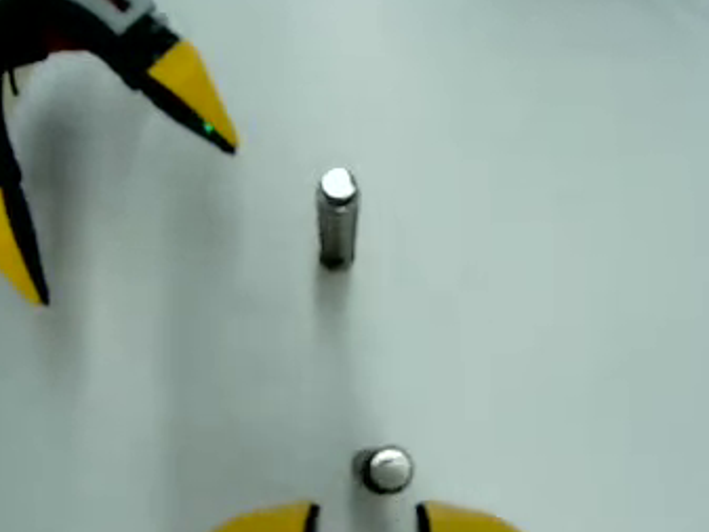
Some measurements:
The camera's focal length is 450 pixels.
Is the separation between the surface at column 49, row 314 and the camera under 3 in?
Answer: no
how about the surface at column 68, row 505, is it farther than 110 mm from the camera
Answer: yes
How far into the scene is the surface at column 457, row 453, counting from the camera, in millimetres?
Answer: I'd say 170 mm.
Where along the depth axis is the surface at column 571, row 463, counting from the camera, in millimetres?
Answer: About 169 mm.
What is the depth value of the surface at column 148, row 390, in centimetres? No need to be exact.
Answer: Depth: 17 cm.
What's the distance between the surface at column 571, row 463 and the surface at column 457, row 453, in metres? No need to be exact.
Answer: My estimate is 0.06 m.
